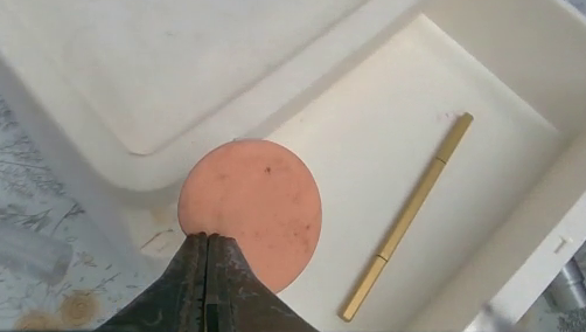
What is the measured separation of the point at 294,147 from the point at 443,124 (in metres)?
0.098

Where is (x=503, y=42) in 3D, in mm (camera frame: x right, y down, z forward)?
(129, -76, 336)

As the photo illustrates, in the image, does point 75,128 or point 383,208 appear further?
point 383,208

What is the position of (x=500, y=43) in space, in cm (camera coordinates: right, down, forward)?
(12.8, -7.6, 33.8)

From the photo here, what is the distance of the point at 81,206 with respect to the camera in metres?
0.428

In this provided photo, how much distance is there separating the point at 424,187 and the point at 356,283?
72mm

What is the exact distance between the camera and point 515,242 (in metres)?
0.268

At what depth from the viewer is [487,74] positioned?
0.355 m

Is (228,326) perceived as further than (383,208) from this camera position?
No

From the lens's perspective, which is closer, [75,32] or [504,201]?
[75,32]

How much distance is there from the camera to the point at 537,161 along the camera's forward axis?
0.336 metres

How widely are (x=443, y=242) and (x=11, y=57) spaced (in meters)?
0.247

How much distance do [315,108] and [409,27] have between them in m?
0.096

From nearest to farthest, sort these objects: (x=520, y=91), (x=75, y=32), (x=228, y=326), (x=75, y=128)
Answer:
(x=228, y=326)
(x=75, y=128)
(x=75, y=32)
(x=520, y=91)

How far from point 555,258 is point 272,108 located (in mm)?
142

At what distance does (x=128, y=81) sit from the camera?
0.709 ft

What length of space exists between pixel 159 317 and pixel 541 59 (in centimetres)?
31.1

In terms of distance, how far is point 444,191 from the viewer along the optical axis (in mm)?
315

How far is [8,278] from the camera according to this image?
0.393m

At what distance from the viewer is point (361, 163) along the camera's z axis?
1.012ft

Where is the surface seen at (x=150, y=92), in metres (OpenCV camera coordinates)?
(-0.063, -0.032, 0.215)

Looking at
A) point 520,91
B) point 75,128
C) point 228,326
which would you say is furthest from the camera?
point 520,91

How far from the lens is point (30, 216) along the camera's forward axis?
0.418 meters
